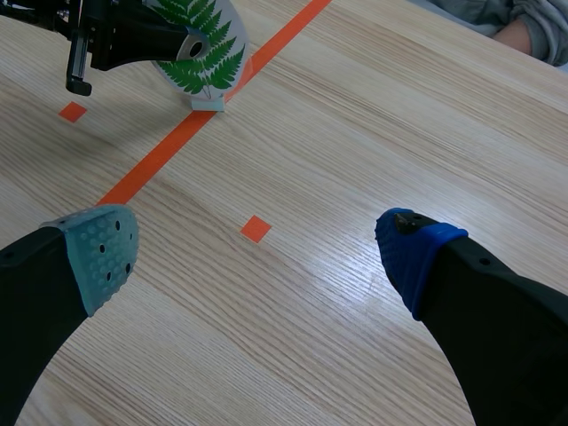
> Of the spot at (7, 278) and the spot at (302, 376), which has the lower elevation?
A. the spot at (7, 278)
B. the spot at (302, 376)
B. the spot at (302, 376)
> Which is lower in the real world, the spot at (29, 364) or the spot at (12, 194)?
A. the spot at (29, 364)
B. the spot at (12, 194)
B. the spot at (12, 194)
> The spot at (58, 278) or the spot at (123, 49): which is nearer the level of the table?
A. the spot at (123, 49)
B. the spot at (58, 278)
A. the spot at (123, 49)
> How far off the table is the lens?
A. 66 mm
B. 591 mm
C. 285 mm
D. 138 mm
C. 285 mm
